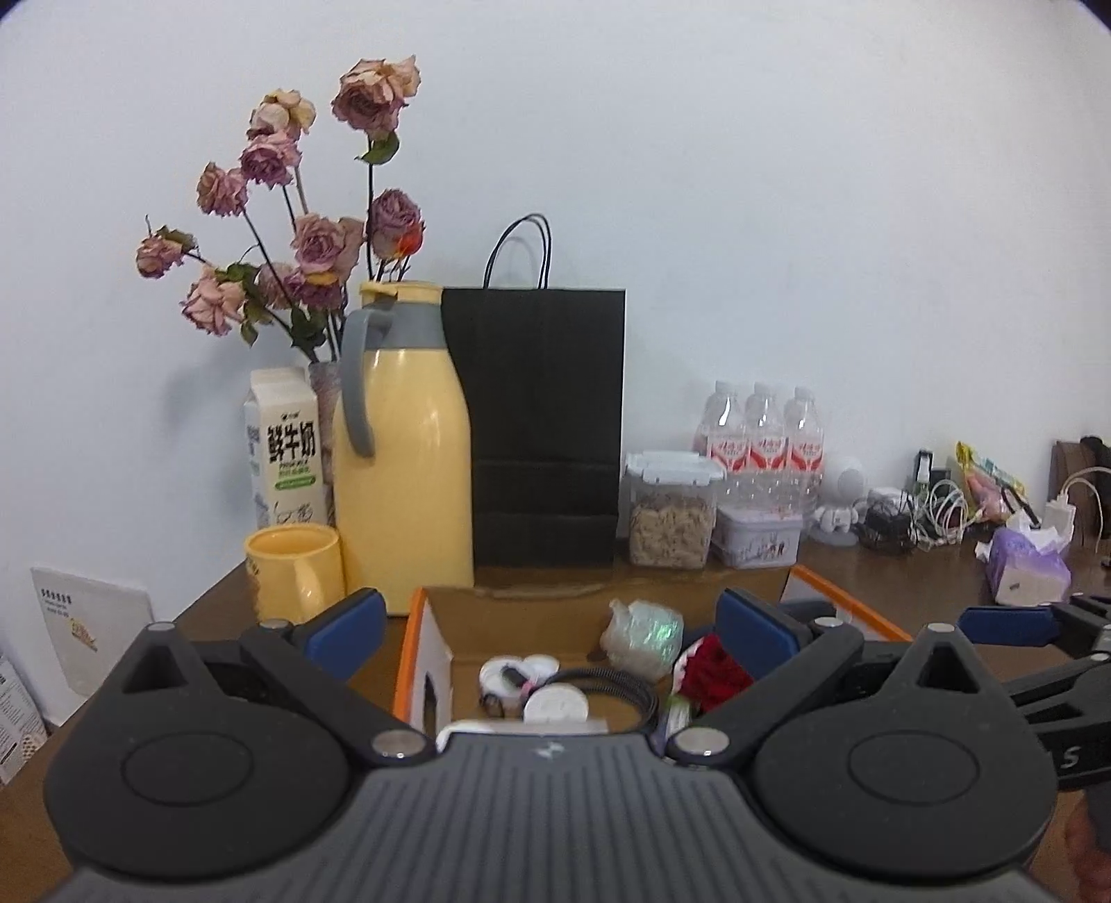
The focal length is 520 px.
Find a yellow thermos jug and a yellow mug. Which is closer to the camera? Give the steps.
Yellow thermos jug: at (403, 424), depth ≈ 44.0 cm
Yellow mug: at (295, 565), depth ≈ 39.7 cm
Comparison: 39.7 < 44.0
Answer: yellow mug
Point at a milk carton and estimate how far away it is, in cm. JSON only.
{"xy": [283, 421], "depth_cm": 50.9}
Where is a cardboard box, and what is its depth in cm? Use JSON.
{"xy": [457, 628], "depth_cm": 38.5}
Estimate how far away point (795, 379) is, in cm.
70.4
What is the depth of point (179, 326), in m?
0.642
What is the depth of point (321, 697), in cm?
6.9
